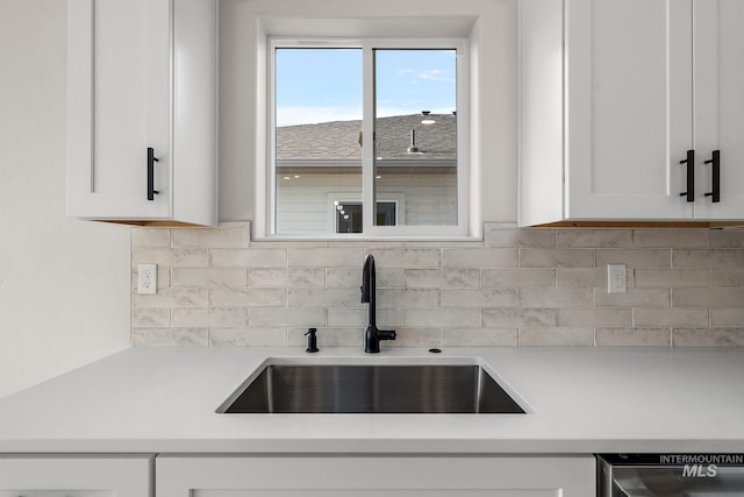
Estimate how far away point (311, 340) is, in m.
1.64
